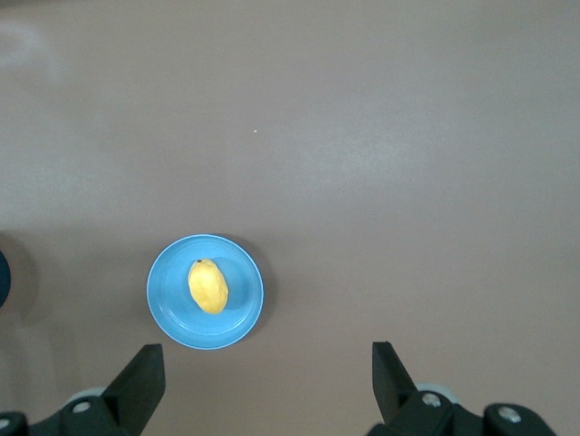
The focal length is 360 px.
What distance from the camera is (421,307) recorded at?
23.80 inches

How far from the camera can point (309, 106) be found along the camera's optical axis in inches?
23.08

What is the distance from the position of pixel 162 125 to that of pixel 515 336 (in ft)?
2.304

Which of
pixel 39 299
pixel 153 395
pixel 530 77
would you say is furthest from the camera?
pixel 39 299

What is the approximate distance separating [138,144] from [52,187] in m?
0.170

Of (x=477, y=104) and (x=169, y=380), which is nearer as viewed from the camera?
(x=477, y=104)

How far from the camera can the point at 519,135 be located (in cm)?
57.9

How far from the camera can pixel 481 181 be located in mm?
587

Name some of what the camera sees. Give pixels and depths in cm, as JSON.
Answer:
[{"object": "blue plate", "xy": [170, 310], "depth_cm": 60.9}, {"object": "potato", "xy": [208, 285], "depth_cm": 54.5}]

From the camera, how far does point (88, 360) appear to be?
0.630 meters

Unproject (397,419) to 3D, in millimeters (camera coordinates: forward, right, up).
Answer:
(95, 29, -55)

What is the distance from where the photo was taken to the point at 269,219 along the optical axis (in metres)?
0.602

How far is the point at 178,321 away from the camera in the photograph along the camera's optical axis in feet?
2.005

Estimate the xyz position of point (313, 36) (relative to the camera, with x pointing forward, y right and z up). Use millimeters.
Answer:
(578, 39, 297)

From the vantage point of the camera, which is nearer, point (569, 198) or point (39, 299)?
point (569, 198)

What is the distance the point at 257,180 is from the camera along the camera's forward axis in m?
0.598

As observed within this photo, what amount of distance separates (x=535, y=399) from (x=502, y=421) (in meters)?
0.690

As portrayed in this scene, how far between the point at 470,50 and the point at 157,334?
0.714 meters
